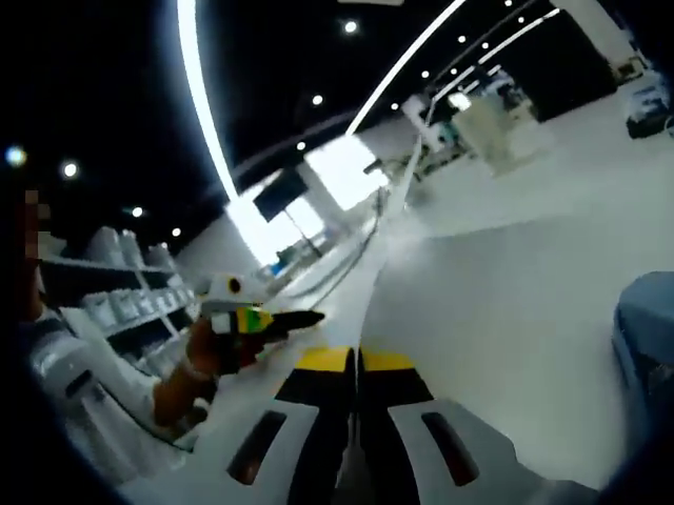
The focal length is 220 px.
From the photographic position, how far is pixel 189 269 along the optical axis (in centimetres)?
389.0

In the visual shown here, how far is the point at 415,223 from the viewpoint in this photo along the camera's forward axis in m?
0.452

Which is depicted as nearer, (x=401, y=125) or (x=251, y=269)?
(x=251, y=269)

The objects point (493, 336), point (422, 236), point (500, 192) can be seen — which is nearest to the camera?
point (493, 336)

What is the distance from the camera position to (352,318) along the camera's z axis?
0.827ft

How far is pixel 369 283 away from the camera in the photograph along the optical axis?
0.321m

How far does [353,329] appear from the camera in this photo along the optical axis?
22.6 cm

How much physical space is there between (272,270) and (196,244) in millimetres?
2415

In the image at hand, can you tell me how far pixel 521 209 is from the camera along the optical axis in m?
0.183

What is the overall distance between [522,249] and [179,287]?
3.702 m

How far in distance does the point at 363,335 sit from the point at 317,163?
17.541ft

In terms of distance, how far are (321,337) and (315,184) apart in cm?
502.6

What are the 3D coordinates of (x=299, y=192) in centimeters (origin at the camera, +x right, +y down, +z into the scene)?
(-53.1, -54.9, 223.9)

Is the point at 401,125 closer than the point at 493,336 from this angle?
No

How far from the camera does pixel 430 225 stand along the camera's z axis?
366mm

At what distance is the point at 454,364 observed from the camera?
0.338 feet

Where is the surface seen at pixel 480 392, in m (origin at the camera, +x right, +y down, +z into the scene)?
(0.061, 0.070, 0.075)
